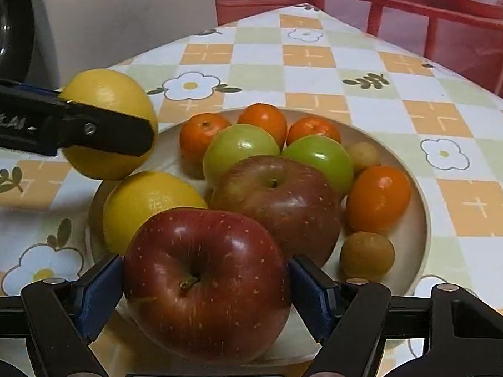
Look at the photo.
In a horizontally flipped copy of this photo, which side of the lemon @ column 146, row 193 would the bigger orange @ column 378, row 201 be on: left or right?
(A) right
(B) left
B
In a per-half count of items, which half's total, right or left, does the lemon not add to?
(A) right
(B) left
A
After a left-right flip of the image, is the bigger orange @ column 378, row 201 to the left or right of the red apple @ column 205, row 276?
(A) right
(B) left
B
